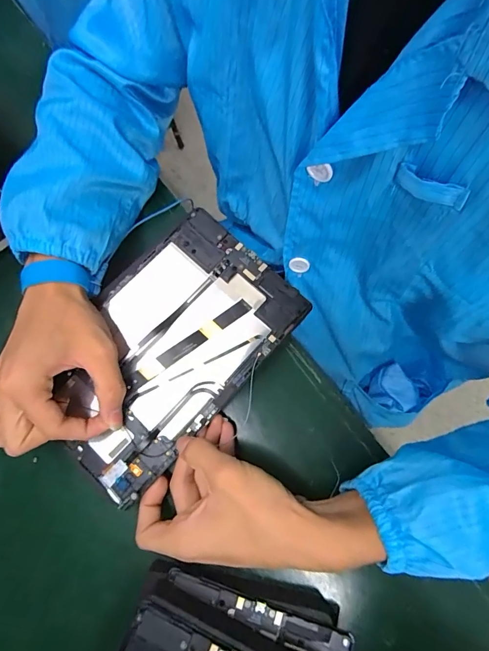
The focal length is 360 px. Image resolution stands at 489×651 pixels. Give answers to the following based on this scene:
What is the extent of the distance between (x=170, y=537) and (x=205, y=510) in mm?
36

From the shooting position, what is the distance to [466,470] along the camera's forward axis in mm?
239

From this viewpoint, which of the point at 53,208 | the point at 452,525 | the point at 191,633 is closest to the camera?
the point at 452,525

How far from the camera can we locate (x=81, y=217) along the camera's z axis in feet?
1.02

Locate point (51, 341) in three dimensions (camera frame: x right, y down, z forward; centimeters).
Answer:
(-14.9, 1.2, 28.0)

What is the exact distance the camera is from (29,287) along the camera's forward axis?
0.30m

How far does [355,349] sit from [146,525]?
0.909 feet

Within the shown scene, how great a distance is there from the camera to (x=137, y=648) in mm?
252

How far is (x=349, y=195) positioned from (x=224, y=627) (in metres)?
0.33

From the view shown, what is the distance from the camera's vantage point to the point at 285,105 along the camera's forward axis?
0.792 feet

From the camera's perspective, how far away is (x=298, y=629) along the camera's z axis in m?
0.28

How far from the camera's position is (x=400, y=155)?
20.3 cm

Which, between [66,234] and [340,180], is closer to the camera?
[340,180]

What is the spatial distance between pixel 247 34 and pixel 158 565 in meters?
0.41

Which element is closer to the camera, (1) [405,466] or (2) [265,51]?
(2) [265,51]

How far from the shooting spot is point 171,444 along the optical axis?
1.019 ft

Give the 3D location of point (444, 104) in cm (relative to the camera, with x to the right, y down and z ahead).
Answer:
(9.0, -9.9, 16.1)

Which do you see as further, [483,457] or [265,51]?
[483,457]

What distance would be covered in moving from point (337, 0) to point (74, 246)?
0.25 meters

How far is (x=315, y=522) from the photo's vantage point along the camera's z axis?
0.24m

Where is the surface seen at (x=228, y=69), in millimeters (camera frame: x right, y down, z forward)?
(-12, -193, 271)

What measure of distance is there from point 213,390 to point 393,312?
19.1 cm

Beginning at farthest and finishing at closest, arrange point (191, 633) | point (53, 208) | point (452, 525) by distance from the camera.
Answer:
point (53, 208) > point (191, 633) > point (452, 525)
